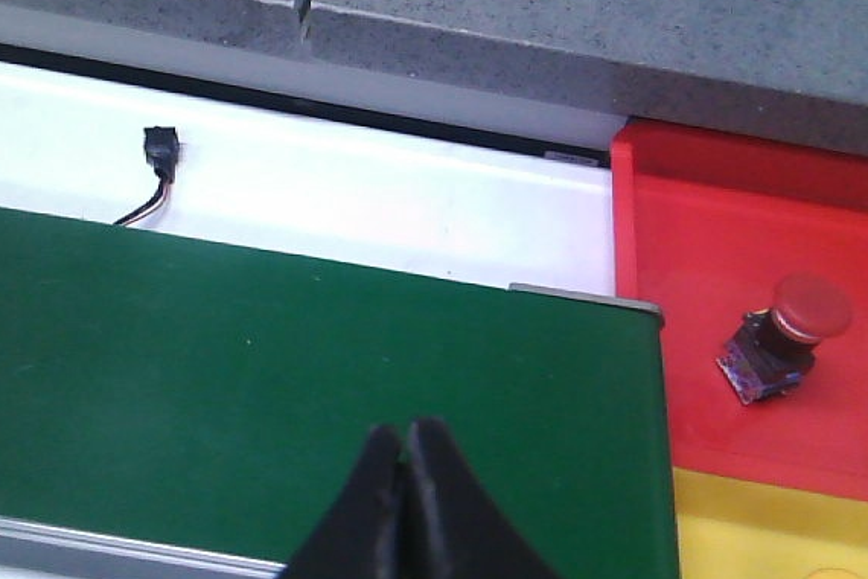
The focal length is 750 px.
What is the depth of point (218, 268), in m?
0.37
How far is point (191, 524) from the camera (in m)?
0.29
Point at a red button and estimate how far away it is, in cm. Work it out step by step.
Location: (813, 310)
Opposite edges: (774, 307), (850, 307)
Size in the image = 850 − 774 = 76 px
Real size ≈ 3.8 cm
Depth = focal length × real size / size in the image = 750 × 3.8 / 76 = 37.5 cm
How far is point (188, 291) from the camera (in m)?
0.36
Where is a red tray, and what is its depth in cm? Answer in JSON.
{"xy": [719, 214], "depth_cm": 51.6}
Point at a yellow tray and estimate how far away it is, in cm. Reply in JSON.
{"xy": [753, 538], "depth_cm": 37.9}
